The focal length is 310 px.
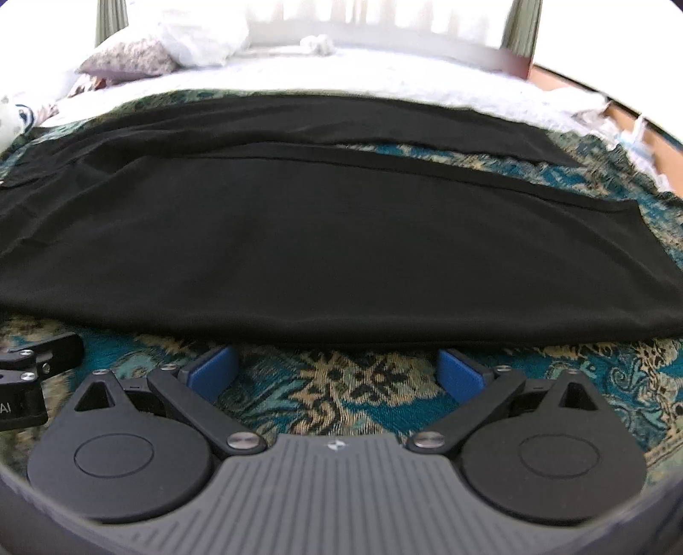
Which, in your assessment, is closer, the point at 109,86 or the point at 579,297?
the point at 579,297

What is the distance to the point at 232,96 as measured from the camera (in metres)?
0.470

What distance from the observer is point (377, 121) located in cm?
39.0

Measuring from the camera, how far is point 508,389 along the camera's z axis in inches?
2.93

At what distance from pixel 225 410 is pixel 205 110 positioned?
17.58 inches

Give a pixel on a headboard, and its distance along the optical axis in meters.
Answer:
[470, 49], 1.221 meters

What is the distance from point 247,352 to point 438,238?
5.94 inches

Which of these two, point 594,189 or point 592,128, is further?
point 592,128

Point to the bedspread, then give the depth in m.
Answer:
[350,384], 0.142 m

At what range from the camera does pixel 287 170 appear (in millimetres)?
271

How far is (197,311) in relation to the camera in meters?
0.134

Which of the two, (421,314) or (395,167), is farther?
(395,167)

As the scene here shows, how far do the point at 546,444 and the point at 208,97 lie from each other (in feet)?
1.980

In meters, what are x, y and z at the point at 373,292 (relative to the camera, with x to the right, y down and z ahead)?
(0.020, 0.011, 0.178)

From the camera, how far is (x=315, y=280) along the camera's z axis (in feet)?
0.595

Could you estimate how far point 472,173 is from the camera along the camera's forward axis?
0.986 ft

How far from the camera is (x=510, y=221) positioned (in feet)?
0.813

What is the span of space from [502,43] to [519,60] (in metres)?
0.125

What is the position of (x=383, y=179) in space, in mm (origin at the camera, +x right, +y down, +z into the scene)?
(41, -82, 272)
